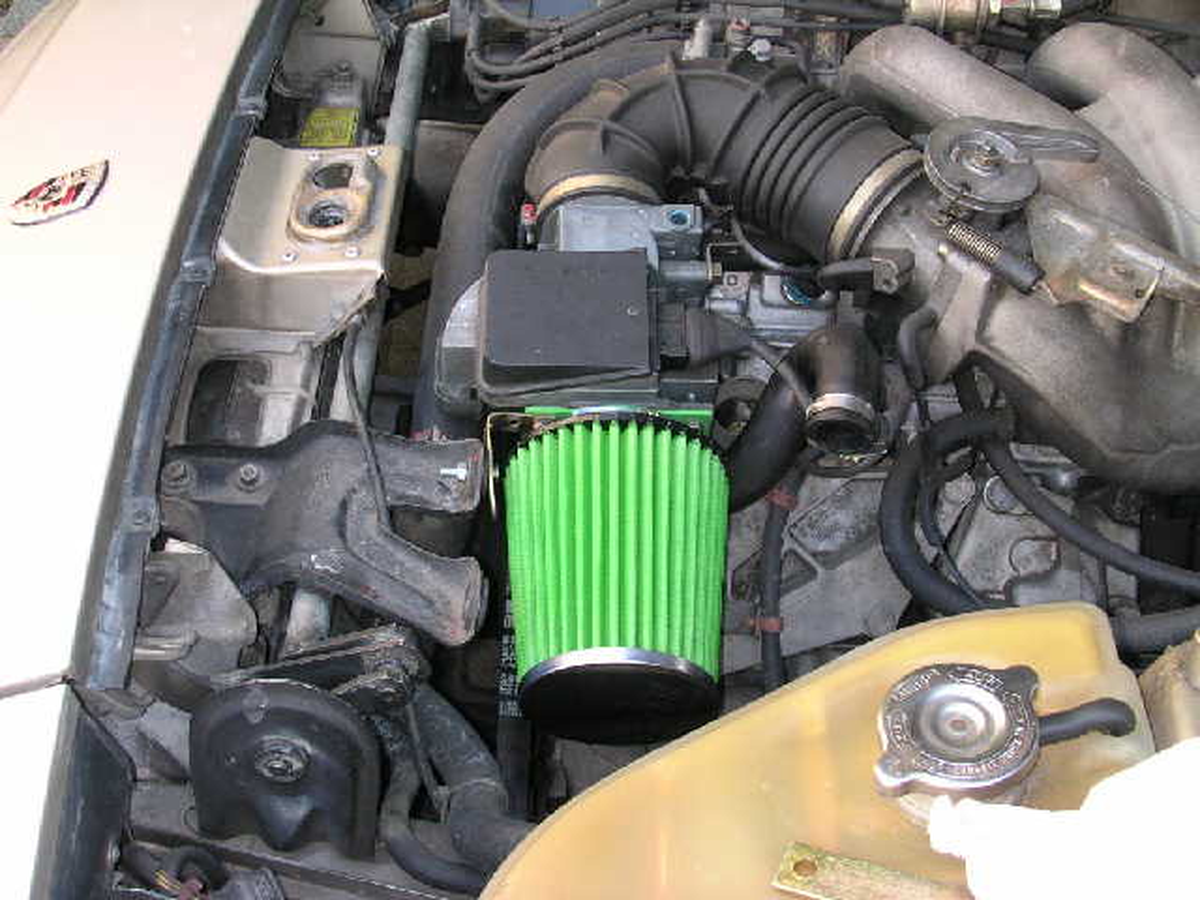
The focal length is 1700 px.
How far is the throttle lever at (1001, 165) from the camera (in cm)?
103.0
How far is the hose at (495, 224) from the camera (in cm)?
115.0
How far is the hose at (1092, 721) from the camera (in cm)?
73.0
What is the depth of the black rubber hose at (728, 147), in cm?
108.0
